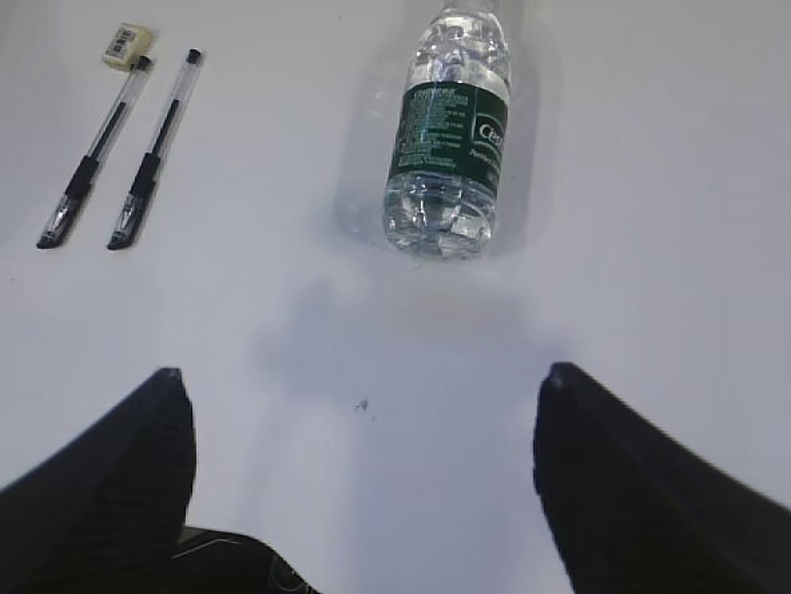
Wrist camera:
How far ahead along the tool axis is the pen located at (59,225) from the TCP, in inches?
12.2
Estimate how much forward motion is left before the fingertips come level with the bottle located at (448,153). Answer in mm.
224
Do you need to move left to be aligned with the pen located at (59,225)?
yes
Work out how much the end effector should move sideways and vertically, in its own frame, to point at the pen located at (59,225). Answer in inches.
7.6 left, 3.7 down
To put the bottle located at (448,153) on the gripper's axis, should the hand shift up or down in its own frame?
down
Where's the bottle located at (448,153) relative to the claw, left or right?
right
